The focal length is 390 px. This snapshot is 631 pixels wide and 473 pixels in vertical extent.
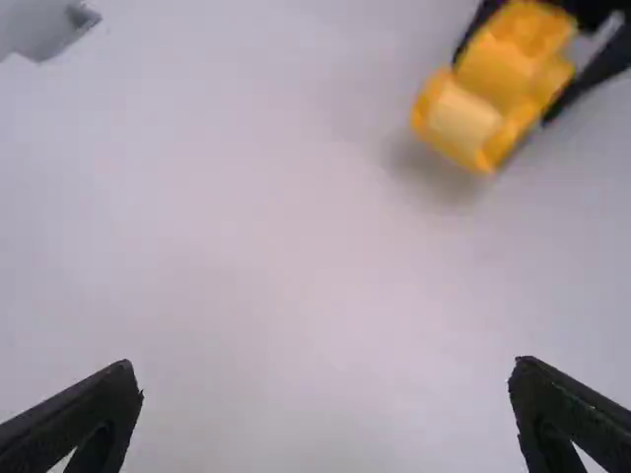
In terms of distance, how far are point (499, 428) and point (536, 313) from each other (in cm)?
6.5

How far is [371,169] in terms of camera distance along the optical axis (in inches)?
9.88

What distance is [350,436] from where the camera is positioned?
18.3cm

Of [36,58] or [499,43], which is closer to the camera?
[499,43]

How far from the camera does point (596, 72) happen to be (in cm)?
19.7

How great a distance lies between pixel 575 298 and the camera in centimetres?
21.5

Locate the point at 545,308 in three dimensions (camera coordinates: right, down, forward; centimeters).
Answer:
(12.3, 3.8, 21.2)

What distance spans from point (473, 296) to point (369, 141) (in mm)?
121

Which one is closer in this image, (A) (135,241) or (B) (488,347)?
(B) (488,347)

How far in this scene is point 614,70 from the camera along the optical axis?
0.195 meters

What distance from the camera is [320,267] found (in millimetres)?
221

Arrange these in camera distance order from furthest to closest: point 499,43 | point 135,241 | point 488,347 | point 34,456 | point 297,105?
1. point 297,105
2. point 135,241
3. point 488,347
4. point 499,43
5. point 34,456

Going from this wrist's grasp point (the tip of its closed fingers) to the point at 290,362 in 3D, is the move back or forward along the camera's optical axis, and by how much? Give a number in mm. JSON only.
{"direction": "forward", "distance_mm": 103}

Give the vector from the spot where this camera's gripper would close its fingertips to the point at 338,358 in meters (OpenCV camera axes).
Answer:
(0.007, 0.027, 0.104)

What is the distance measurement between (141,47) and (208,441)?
0.288 metres

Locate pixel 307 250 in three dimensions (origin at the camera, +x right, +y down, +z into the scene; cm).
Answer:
(-1.0, 0.6, 22.5)

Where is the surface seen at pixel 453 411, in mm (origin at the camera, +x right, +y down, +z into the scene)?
(64, 84, 189)

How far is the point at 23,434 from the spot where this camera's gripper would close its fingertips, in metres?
0.059

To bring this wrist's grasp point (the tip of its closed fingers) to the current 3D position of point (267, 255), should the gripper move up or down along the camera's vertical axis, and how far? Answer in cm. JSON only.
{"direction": "up", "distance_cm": 2.6}

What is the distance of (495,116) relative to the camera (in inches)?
7.23

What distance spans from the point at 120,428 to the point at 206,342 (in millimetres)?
117

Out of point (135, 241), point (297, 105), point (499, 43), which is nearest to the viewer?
point (499, 43)

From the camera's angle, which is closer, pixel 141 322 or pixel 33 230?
pixel 141 322

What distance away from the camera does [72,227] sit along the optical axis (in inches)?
9.07

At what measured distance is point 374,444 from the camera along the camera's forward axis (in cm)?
18.2

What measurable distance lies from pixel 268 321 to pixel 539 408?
146mm

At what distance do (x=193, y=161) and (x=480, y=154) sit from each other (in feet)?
0.575
